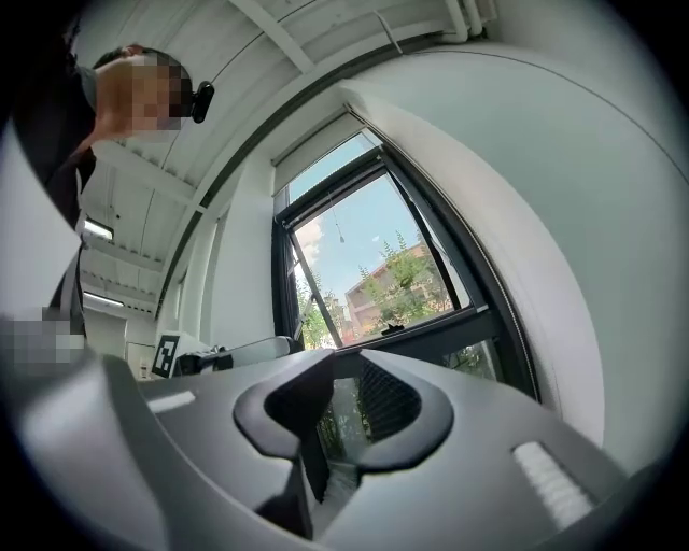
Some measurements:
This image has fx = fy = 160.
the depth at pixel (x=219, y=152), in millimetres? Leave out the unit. 1004
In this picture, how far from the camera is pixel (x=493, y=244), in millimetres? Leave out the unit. 290
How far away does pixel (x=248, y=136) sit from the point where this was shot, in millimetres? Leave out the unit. 917
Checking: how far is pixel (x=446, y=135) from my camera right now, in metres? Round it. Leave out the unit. 0.24
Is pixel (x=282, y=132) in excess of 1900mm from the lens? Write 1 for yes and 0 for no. 0
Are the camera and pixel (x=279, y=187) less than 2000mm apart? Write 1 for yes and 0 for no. 1
